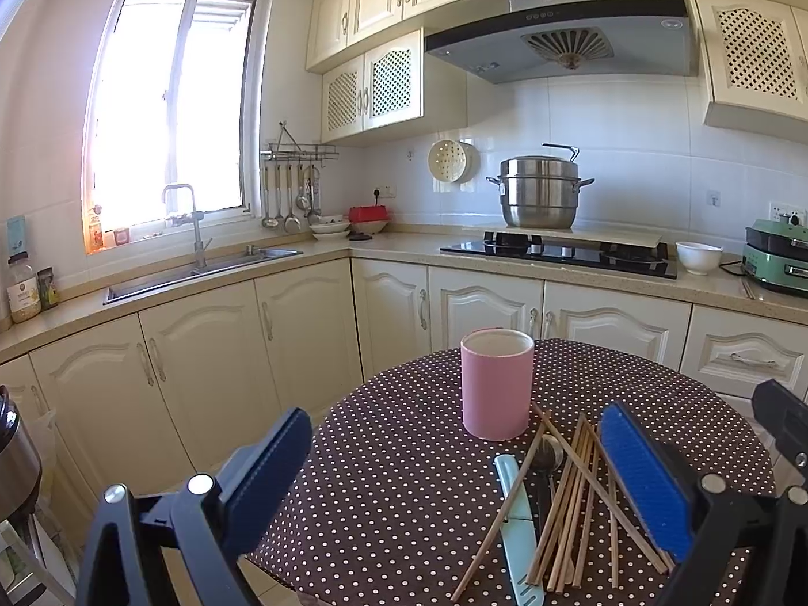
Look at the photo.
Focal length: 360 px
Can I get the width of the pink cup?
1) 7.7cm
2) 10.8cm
1)
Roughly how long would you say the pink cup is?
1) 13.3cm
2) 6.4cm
1)
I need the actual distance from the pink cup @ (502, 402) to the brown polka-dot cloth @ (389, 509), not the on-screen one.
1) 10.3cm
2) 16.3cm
2)
